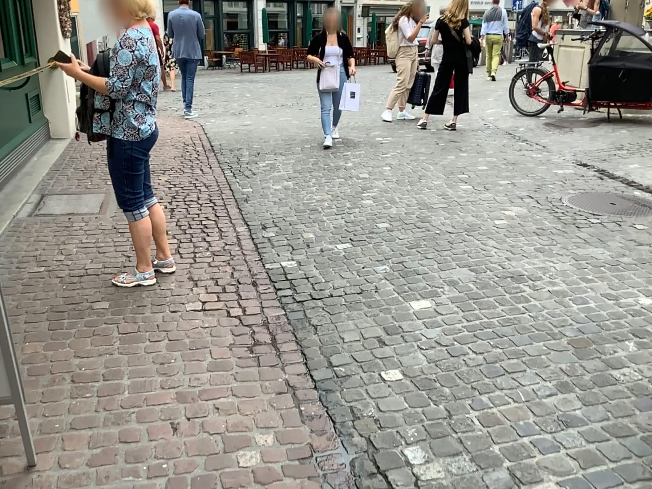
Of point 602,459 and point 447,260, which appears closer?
point 602,459

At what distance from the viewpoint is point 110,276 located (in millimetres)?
3952

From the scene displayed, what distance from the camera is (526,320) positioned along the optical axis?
3305 mm

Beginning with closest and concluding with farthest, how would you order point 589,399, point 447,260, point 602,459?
point 602,459
point 589,399
point 447,260

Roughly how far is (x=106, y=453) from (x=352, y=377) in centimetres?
106

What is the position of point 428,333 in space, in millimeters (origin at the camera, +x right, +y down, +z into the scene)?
(485, 421, 3232)

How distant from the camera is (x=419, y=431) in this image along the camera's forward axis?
250 cm

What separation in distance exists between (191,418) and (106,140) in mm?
1794

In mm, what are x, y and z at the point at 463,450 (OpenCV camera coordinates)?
(478, 717, 2386)

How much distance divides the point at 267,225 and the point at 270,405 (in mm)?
2327

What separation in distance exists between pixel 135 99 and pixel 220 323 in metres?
1.25

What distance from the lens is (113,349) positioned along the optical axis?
3.07 metres

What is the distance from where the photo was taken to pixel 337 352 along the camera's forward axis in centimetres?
311

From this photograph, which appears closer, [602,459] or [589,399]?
[602,459]

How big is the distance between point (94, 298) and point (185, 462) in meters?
1.62

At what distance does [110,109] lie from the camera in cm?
352

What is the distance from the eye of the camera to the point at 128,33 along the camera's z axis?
3.39 meters

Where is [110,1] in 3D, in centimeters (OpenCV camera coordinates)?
(-110, -124, 339)

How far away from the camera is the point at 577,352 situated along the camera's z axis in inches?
118

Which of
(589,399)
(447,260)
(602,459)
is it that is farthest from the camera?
(447,260)

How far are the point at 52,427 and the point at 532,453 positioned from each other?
1.72 meters

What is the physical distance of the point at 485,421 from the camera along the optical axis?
2538 millimetres
